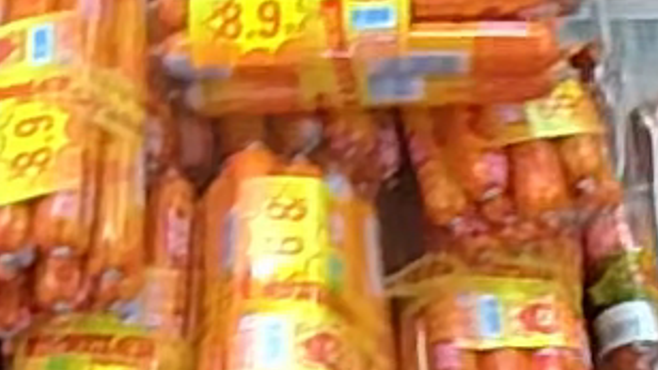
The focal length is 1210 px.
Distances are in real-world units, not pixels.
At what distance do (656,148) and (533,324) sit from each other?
0.18 m

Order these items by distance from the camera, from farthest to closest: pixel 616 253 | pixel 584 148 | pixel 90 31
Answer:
pixel 616 253 → pixel 584 148 → pixel 90 31

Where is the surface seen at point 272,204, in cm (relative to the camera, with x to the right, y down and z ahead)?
(-2.2, 0.7, 46.2)

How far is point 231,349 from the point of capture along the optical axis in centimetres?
42.4

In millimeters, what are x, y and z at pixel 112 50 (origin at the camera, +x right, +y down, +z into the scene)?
(-84, -52, 462)

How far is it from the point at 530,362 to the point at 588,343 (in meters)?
0.05

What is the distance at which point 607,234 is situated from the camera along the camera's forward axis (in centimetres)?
57.5

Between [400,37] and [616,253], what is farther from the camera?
[616,253]

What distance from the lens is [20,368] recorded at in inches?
17.40

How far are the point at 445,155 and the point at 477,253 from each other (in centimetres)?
4.5

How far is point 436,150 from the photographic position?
0.52 m

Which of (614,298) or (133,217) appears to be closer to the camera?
(133,217)

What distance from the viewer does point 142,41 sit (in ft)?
1.58

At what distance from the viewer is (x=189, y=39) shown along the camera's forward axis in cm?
47.4

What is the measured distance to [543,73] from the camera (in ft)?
1.58

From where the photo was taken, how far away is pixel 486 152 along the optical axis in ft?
1.64

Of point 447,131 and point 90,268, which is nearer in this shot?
point 90,268

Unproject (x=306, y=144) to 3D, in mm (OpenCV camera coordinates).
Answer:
(-10, -17, 520)

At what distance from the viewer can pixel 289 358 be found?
1.394 ft

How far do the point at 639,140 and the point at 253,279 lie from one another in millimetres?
293

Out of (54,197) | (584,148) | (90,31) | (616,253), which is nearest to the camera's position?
(54,197)

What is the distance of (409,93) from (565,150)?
0.07 meters

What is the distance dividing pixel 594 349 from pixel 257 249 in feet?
0.59
